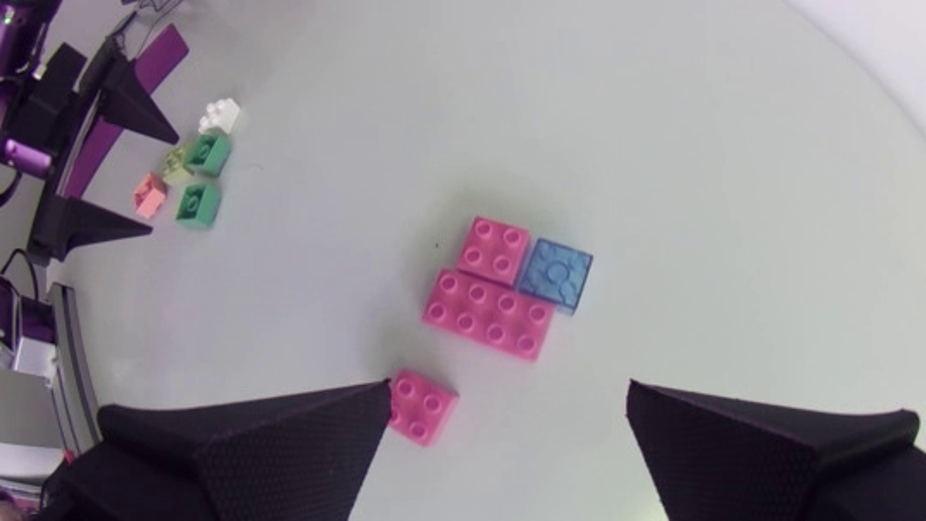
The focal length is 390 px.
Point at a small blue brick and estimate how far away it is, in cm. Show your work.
Location: (557, 266)
Edges: (526, 264), (583, 284)
Size in the image = √((583 − 526)² + (284 − 264)²) = 60 px
True size ≈ 3.1 cm
Distance from the camera = focal length × true size ÷ size in the image = 390 × 3.1 ÷ 60 = 20.1 cm
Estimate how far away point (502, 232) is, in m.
0.207
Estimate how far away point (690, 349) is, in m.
0.207
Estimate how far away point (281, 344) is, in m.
0.218
